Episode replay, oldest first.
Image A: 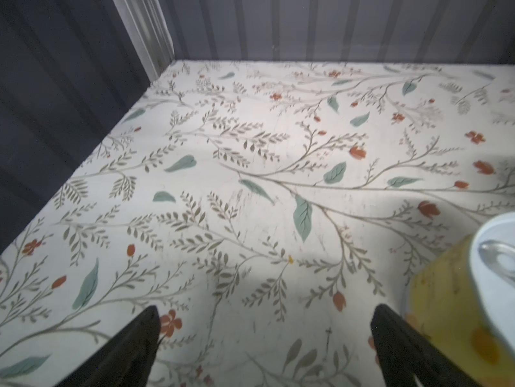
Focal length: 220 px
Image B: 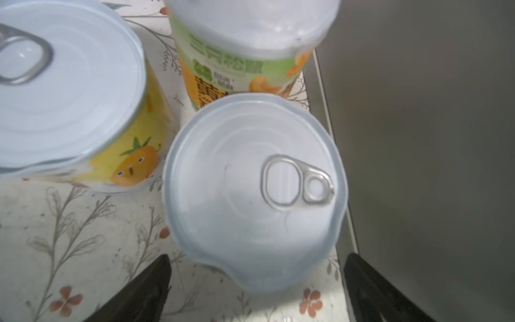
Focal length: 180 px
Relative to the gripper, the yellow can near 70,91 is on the left.
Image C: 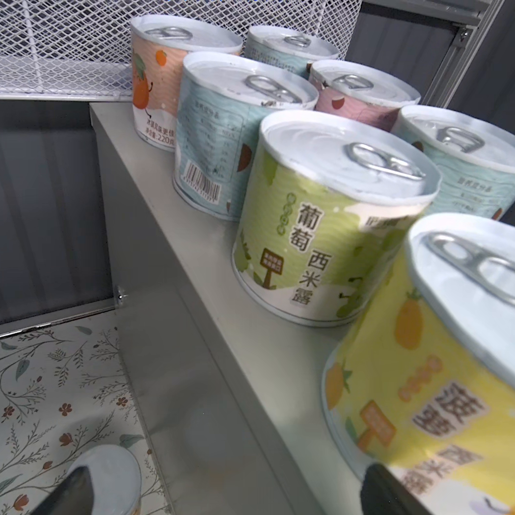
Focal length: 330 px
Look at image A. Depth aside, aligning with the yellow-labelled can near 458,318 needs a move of 8 cm right and 1 cm up.
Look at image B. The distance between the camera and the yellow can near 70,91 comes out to 7 cm.
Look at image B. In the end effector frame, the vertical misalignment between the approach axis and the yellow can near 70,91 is 8 cm up.
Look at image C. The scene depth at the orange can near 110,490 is 33 cm.
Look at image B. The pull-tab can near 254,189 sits 5 cm from the gripper's fingertips.
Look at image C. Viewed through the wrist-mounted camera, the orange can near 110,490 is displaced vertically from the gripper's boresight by 22 cm down.
